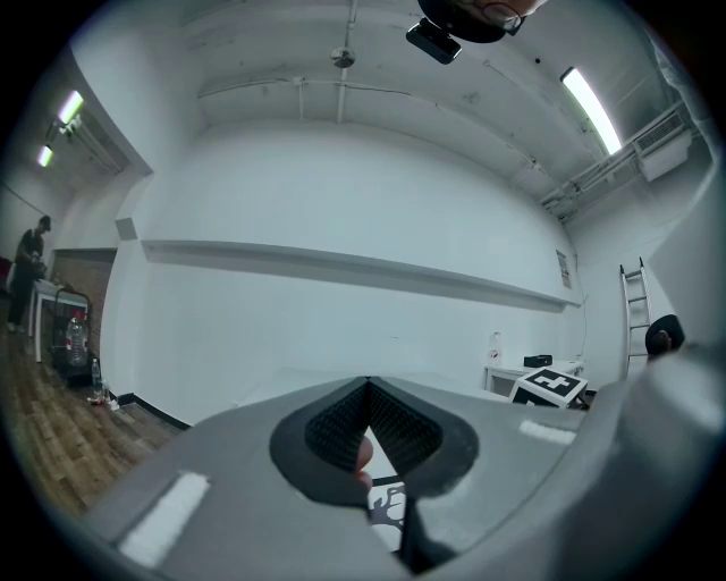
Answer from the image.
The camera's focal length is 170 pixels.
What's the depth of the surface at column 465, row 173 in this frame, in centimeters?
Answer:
142.6 cm.
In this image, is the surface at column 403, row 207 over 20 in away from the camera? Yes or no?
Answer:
Yes.
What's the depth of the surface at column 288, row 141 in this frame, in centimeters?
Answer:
112.2 cm.
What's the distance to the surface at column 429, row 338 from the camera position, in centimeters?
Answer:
113.1 cm.
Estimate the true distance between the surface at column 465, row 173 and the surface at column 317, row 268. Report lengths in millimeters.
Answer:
1774 mm.
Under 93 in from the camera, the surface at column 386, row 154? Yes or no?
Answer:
Yes.
